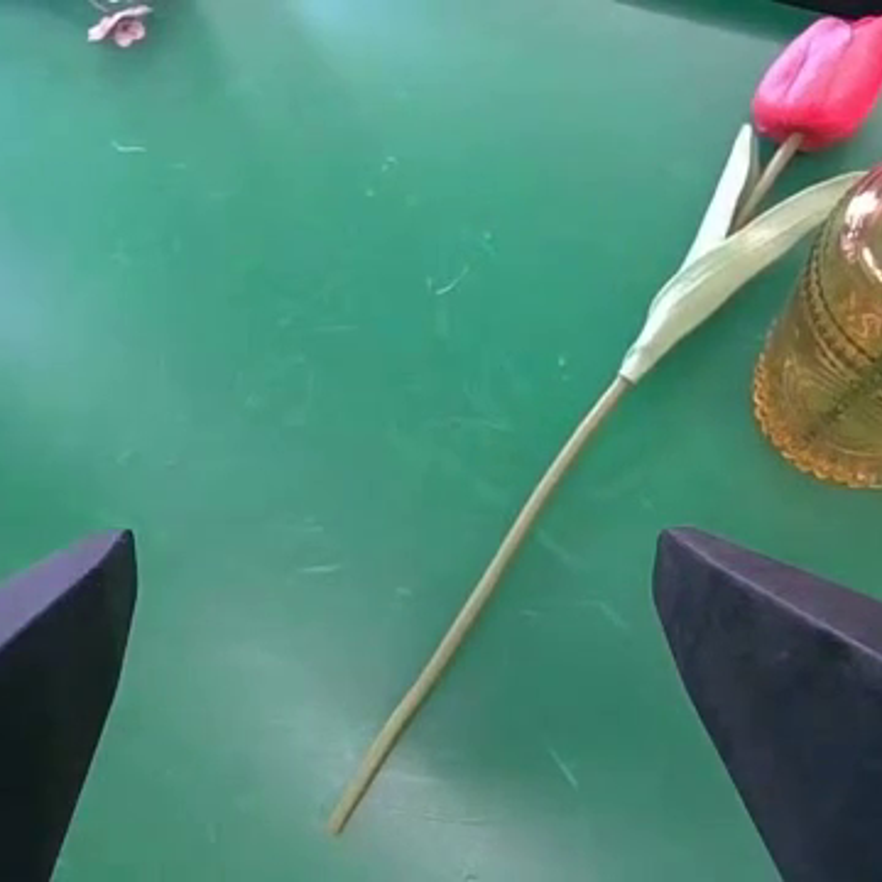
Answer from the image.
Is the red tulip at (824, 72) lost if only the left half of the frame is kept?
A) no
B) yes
B)
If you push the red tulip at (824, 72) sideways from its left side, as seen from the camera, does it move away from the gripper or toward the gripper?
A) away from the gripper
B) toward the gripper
A)
